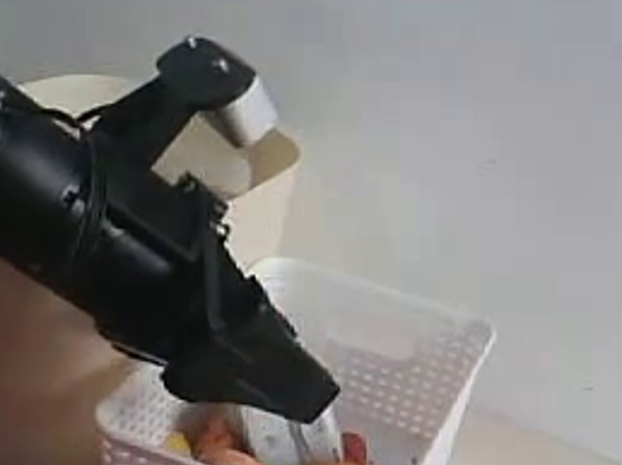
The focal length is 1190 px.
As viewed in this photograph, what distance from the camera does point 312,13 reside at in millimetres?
720

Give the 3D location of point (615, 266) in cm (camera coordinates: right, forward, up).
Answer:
(17.7, 68.0, -1.9)

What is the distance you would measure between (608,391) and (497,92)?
0.20 metres

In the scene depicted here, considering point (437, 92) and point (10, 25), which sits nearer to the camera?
point (437, 92)

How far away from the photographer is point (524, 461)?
71.3 cm

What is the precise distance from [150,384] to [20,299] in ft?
0.25

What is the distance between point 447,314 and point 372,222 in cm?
9.5

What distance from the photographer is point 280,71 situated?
744 mm

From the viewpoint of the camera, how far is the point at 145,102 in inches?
18.56

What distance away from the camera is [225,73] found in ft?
1.57

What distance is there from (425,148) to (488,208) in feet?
0.17

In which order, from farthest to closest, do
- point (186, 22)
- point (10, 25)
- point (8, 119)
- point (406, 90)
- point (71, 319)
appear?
point (10, 25), point (186, 22), point (406, 90), point (71, 319), point (8, 119)

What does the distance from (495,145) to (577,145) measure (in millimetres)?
50

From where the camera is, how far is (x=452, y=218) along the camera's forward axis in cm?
72.2

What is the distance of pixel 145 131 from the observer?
1.536 feet

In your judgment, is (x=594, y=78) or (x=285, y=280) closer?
(x=594, y=78)

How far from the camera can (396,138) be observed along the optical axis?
72.1 centimetres

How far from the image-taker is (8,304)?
56.5cm

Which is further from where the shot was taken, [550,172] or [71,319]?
[550,172]

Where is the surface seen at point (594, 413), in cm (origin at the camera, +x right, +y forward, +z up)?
(17.5, 72.1, -11.2)

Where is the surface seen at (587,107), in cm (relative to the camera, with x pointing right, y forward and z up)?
(15.3, 65.6, 7.0)

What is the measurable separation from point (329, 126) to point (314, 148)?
0.062 feet

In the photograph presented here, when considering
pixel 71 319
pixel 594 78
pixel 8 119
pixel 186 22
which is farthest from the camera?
pixel 186 22
